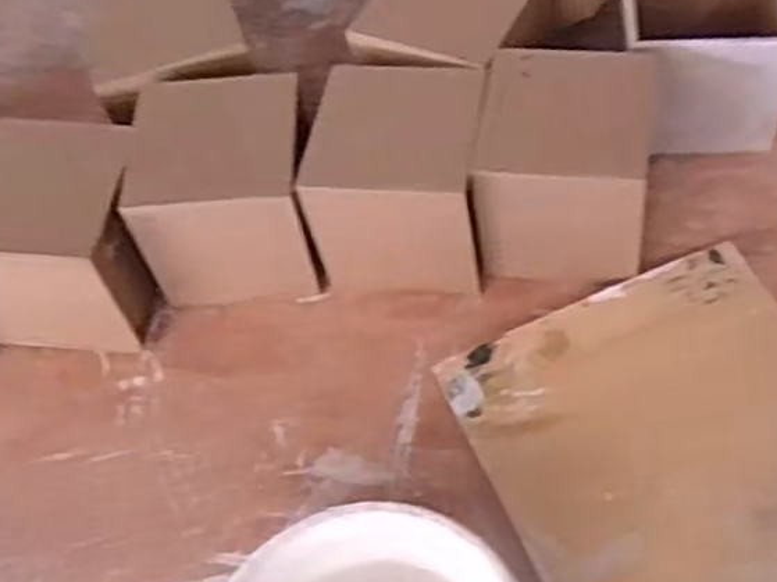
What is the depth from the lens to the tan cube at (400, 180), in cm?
63.5
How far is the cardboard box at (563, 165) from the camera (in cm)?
63.1
